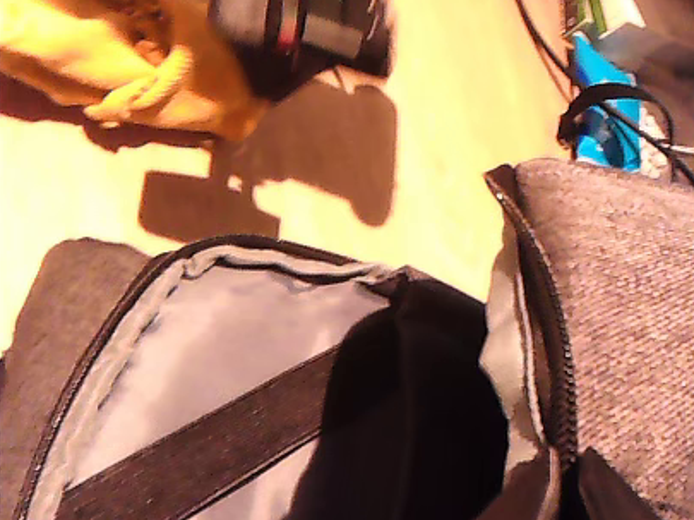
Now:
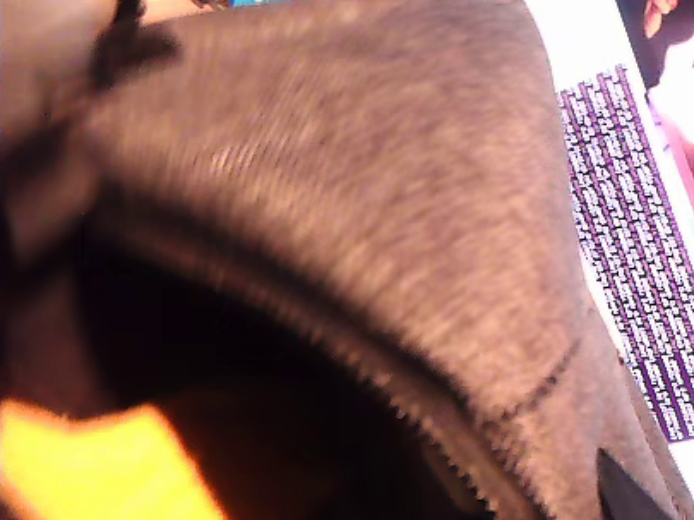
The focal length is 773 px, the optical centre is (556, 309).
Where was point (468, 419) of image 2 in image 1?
moved
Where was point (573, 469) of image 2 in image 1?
moved
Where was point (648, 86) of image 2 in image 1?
out of view
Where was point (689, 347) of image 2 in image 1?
out of view
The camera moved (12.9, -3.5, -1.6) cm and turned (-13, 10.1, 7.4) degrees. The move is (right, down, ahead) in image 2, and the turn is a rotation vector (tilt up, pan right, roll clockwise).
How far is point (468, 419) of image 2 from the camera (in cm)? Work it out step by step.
Same point in image 1: it moved, so can't triangulate
Estimated depth ≈ 9.2 cm
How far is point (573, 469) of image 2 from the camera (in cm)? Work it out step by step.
Same point in image 1: it moved, so can't triangulate
Estimated depth ≈ 10.2 cm
